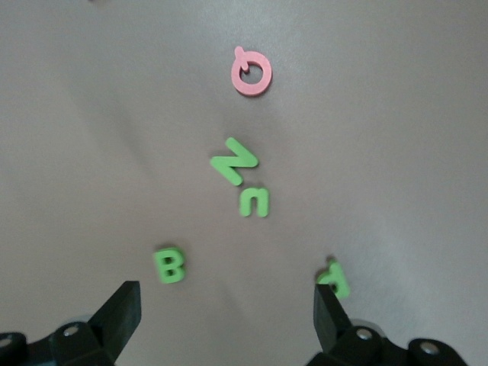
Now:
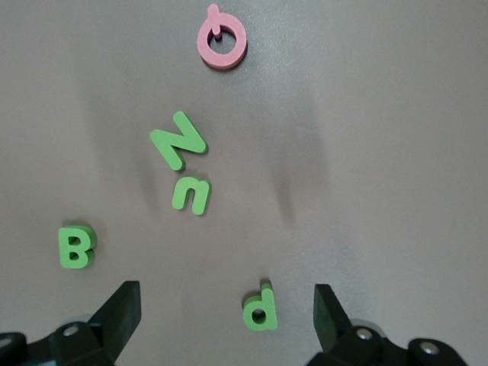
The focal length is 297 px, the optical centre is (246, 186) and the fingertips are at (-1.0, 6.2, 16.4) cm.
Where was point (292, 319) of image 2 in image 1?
[359, 286]
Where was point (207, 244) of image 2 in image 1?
[275, 239]
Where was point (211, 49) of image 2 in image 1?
[244, 82]
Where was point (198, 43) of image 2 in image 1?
[232, 80]
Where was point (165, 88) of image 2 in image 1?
[212, 121]
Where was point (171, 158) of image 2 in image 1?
[232, 177]
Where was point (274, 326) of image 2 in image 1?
[347, 293]
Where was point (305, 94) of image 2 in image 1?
[328, 98]
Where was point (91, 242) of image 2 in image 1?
[182, 258]
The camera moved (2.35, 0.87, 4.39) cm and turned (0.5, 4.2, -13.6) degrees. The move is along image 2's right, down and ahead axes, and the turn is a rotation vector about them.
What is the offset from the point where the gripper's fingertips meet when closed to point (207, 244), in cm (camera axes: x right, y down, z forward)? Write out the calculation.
Same point in image 1: (275, 239)
Lens distortion: small
With the camera's turn undone = (275, 239) rotated by (-0.5, -4.2, 13.6) degrees = (240, 244)
Parallax in x = 240 - 207 = 33 px
Pixels from centre = 240 - 246 = -6 px
Depth = (focal length * move right - pixels from centre * move ahead) / parallax = (297 * 2.35 - (-6) * 4.39) / 33 = (697.95 - (-26.34)) / 33 = 724.29 / 33 = 21.9 cm
Right of the camera = (x - centre x) * depth / focal length = (207 - 246) * 21.9 / 297 = -2.9 cm
Down from the camera = (y - centre y) * depth / focal length = (244 - 186) * 21.9 / 297 = 4.3 cm
From the fingertips = (right, down, depth) - fingertips = (-2.9, 4.3, 21.9) - (-1.0, 6.2, 16.4) = (-1.9, -1.9, 5.5) cm
Between the fingers? no
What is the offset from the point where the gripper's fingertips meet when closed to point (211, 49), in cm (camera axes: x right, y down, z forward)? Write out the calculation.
Same point in image 1: (244, 82)
Lens distortion: small
With the camera's turn undone = (244, 82) rotated by (-0.5, -4.2, 13.6) degrees = (247, 85)
Parallax in x = 247 - 211 = 36 px
Pixels from centre = 247 - 246 = 1 px
Depth = (focal length * move right - pixels from centre * move ahead) / parallax = (297 * 2.35 - 1 * 4.39) / 36 = (697.95 - 4.39) / 36 = 693.56 / 36 = 19.3 cm
Right of the camera = (x - centre x) * depth / focal length = (211 - 246) * 19.3 / 297 = -2.3 cm
Down from the camera = (y - centre y) * depth / focal length = (49 - 186) * 19.3 / 297 = -8.9 cm
From the fingertips = (right, down, depth) - fingertips = (-2.3, -8.9, 19.3) - (-1.0, 6.2, 16.4) = (-1.3, -15.1, 2.9) cm
Between the fingers? no
